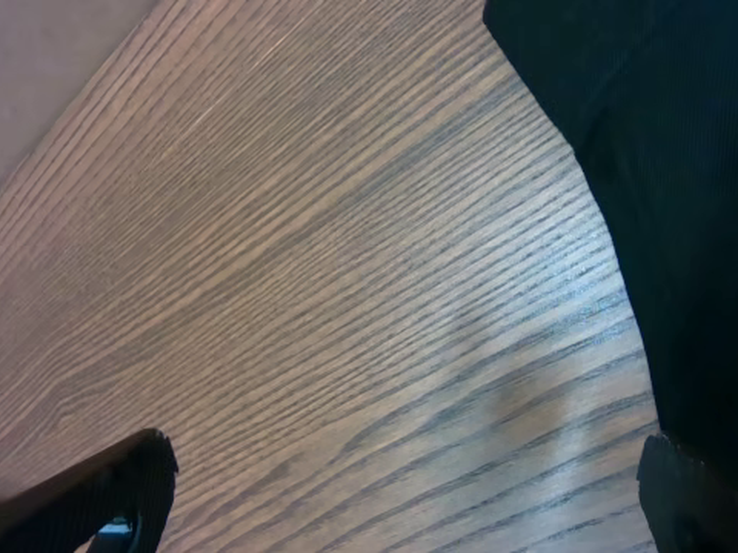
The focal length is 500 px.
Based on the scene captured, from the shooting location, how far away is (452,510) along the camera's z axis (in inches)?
7.18

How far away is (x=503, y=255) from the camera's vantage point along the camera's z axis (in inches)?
6.94

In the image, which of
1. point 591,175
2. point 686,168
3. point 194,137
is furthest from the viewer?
point 194,137

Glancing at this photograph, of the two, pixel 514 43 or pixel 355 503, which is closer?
pixel 514 43

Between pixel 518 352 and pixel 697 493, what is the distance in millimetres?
98

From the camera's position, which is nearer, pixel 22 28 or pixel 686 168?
pixel 686 168

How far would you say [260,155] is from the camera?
0.779 ft

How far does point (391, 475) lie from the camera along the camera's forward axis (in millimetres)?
196

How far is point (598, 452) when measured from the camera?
0.16m

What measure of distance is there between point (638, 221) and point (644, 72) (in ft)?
0.15

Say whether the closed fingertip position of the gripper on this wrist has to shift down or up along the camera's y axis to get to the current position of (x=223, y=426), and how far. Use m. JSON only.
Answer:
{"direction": "down", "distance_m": 0.037}

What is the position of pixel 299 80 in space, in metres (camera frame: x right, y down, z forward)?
(-0.031, -0.089, 0.227)

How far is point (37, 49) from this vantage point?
0.28 meters

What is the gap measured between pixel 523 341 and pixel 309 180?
115mm

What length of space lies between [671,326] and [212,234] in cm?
20.3

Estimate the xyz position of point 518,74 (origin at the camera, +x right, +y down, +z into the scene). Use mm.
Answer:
(54, -73, 175)

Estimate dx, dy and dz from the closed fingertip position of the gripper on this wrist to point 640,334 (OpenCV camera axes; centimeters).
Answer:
(8.0, -1.6, 5.8)

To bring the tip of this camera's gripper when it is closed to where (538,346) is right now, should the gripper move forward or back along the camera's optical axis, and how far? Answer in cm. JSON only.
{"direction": "forward", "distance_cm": 7.4}

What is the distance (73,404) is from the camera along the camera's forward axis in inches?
12.08

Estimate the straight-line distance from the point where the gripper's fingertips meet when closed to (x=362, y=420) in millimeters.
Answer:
112

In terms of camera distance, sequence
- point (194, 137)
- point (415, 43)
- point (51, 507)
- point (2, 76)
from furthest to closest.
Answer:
point (2, 76), point (194, 137), point (415, 43), point (51, 507)

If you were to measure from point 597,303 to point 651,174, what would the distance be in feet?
0.14

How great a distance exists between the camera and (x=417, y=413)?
0.19 m

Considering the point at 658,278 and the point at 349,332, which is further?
the point at 349,332

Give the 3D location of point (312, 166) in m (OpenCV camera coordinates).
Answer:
(-0.024, -0.048, 0.222)

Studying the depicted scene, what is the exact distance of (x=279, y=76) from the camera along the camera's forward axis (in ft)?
0.77

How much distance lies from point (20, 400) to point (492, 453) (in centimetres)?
31.3
